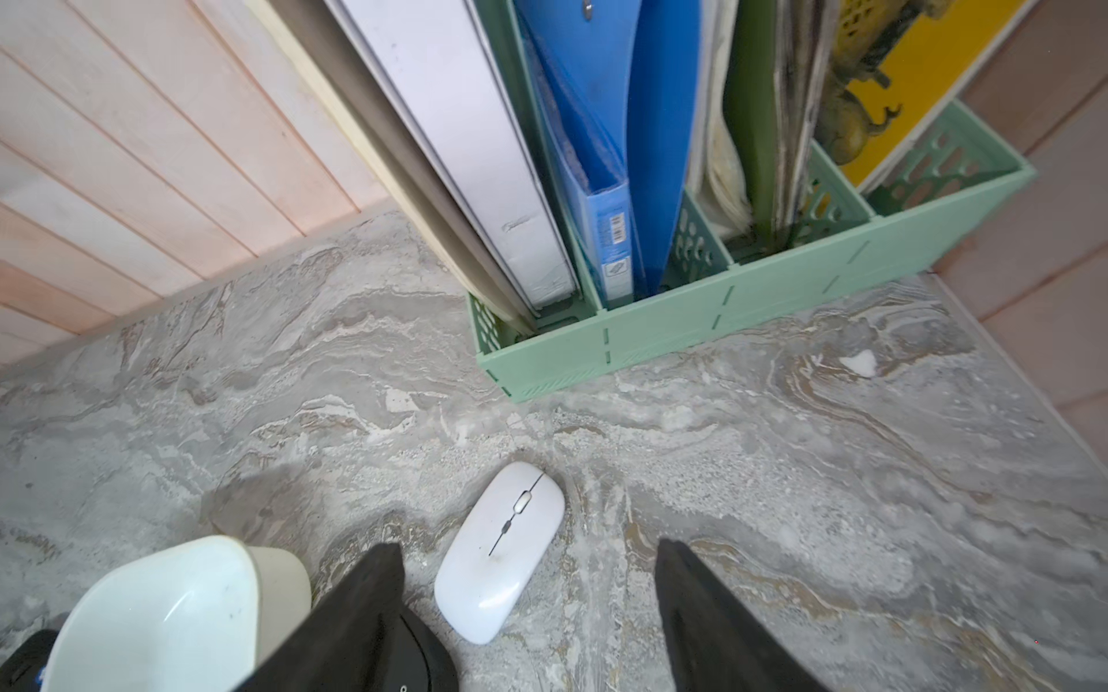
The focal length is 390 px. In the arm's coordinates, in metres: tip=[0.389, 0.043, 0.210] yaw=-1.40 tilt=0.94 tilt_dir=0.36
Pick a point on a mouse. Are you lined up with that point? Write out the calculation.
Mouse: at (505, 534)
Where the gripper would land, going straight down: (604, 550)
Error right in the picture ≈ -0.064 m
Error up in the picture ≈ 0.008 m
Picture right, in the arm's axes = (cos(yaw), sin(yaw)) = (cos(-1.40), sin(-1.40)) = (0.170, -0.985)
Picture up, in the arm's axes = (-sin(yaw), cos(yaw)) = (0.985, 0.170)
Move = error right × picture right + error up × picture up = -0.064 × (0.170, -0.985) + 0.008 × (0.985, 0.170) = (-0.003, 0.064) m
Target = tip + move = (0.389, 0.043) + (-0.003, 0.064) = (0.386, 0.107) m
Length of the move = √((-0.003)² + 0.064²) = 0.064 m
Lined up (within 0.02 m)? 0.064 ≥ 0.02, so no
